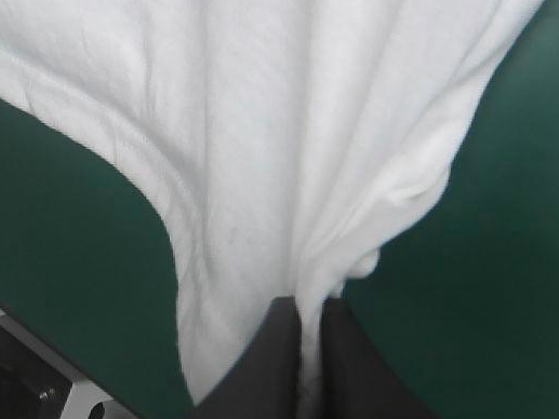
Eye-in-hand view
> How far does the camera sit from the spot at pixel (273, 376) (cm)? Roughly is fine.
roughly 9 centimeters
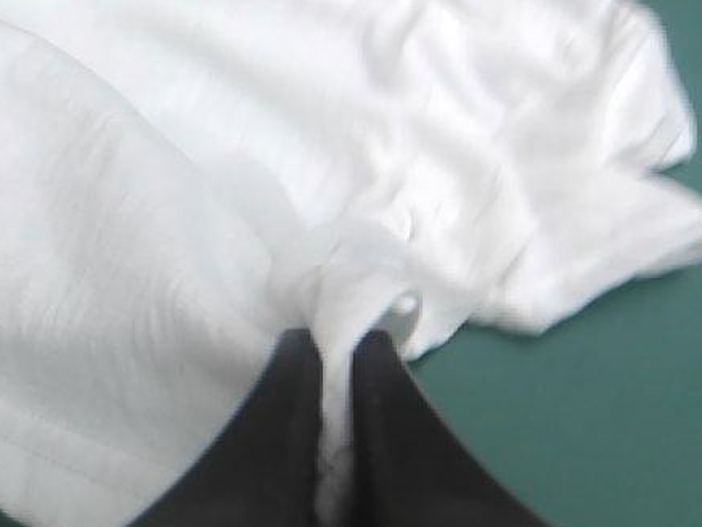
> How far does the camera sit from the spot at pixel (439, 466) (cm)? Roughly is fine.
roughly 8 centimeters
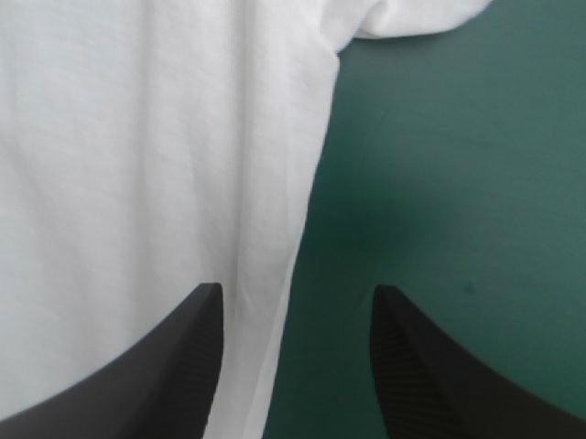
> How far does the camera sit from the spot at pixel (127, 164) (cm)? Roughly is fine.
roughly 16 centimeters
